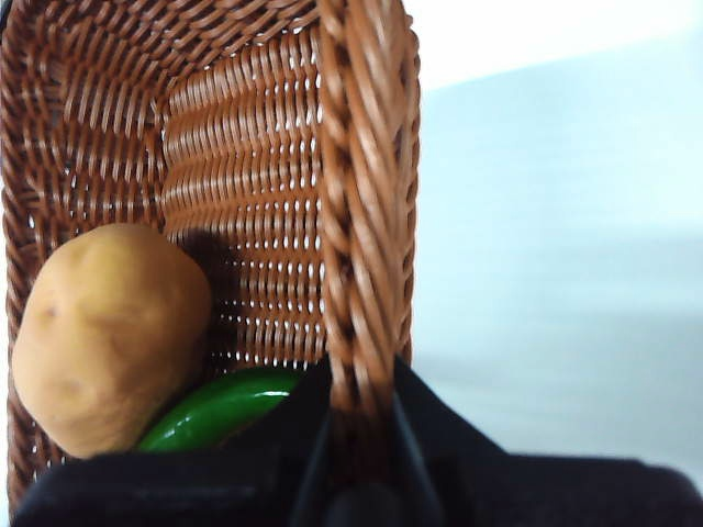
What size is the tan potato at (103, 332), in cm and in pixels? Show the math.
Physical size ≈ 6.2 cm
Edge pixels: (39, 274), (173, 395)
Size in pixels = √((173 - 39)² + (395 - 274)²) = 181 px
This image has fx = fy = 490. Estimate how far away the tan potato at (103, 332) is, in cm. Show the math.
Distance = focal length × physical size / size in pixels = 490 × 6.2 / 181 = 16.8 cm
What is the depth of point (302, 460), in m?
0.075
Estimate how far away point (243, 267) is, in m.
0.204
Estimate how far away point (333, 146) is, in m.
0.104
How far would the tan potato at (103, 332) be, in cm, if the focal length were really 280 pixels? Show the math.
Distance = focal length × physical size / size in pixels = 280 × 6.2 / 181 = 9.6 cm
